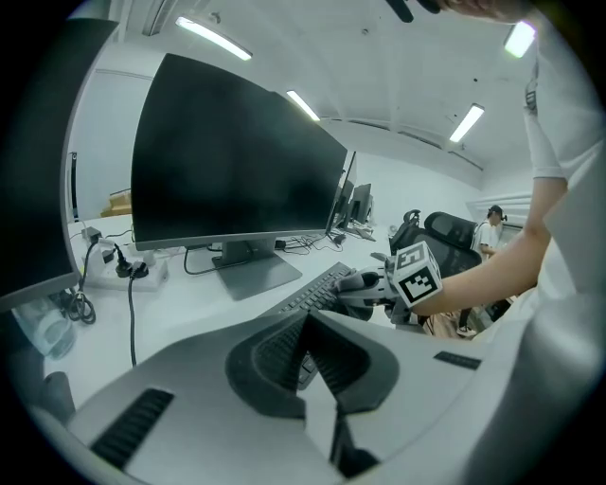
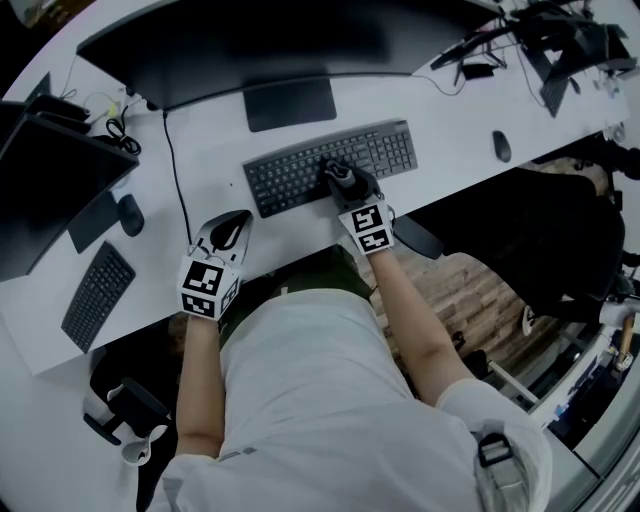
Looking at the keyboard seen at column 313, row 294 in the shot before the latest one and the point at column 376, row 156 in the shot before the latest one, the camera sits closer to the keyboard seen at column 313, row 294 in the shot before the latest one.
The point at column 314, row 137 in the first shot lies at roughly 33.0 cm from the camera.
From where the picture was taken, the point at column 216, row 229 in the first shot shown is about 25.6 cm away.
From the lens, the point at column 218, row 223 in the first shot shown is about 25.3 cm away.
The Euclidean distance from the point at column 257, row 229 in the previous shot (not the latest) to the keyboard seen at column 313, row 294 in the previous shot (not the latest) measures 20.5 cm.
